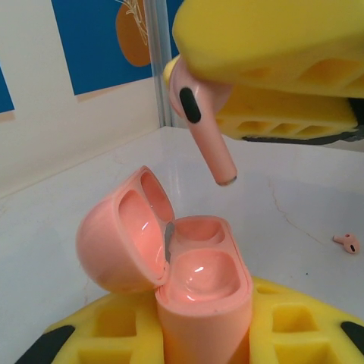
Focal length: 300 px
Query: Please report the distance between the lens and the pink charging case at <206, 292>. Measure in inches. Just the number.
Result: 2.6
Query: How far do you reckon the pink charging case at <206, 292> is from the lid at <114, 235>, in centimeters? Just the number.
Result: 2.5
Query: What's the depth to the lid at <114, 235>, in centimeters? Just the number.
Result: 5.6
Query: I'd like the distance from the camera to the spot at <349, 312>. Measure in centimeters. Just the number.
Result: 25.1
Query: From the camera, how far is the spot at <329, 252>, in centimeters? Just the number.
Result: 32.1
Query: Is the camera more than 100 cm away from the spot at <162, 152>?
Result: no
